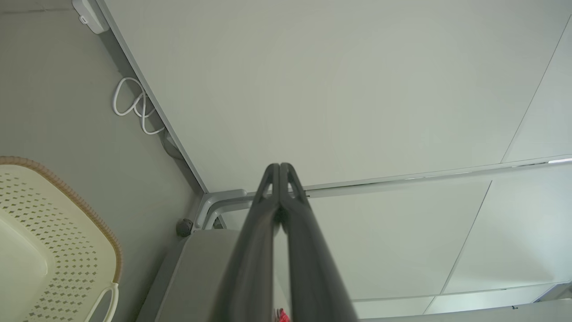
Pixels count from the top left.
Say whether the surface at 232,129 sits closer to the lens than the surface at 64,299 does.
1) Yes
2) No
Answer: 2
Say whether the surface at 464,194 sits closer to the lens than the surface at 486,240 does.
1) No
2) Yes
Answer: 2
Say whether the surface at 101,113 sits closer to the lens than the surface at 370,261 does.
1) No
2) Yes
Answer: 2
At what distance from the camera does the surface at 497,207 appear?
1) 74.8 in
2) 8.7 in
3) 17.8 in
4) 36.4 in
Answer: 4
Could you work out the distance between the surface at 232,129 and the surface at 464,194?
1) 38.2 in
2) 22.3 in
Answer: 1
